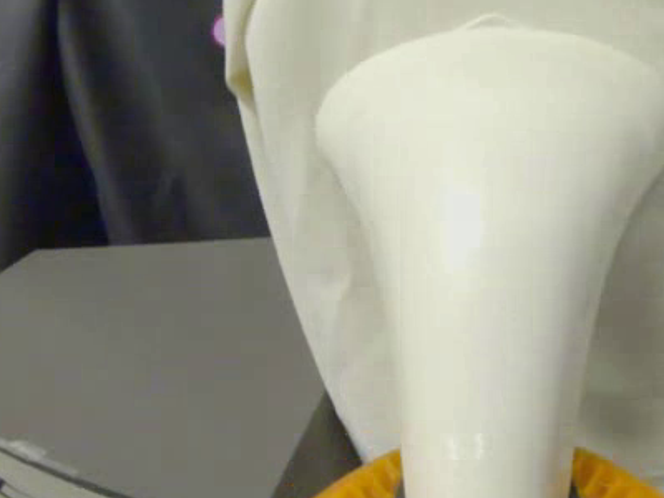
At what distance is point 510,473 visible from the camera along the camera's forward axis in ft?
0.298

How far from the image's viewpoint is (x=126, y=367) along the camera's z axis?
1.192 feet

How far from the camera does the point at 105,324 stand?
0.435 m

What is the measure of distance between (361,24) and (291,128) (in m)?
0.047

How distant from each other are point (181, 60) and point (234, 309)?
45.2 centimetres

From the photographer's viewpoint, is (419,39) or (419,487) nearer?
(419,487)

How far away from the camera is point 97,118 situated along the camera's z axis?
2.341ft

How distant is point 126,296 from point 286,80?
14.47 inches

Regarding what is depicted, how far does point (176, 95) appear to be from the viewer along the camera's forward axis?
0.710 m

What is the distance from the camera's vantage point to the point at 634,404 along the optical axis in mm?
173

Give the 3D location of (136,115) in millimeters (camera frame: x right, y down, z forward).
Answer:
(-294, -211, 736)

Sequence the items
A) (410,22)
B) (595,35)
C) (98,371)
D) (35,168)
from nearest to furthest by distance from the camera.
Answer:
(595,35) < (410,22) < (98,371) < (35,168)

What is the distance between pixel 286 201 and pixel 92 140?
0.647 m

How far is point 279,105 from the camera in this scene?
0.599ft

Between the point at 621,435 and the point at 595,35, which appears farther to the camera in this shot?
the point at 621,435

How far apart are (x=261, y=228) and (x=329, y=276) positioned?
598 millimetres

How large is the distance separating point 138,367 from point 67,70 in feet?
1.809

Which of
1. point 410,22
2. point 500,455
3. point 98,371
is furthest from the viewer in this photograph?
point 98,371

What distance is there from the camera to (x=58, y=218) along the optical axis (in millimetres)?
733

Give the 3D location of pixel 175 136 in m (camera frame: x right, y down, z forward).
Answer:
(-0.231, -0.175, 0.743)

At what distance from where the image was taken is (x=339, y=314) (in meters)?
0.206

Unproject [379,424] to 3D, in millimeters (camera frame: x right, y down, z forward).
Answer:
(17, 86, 222)
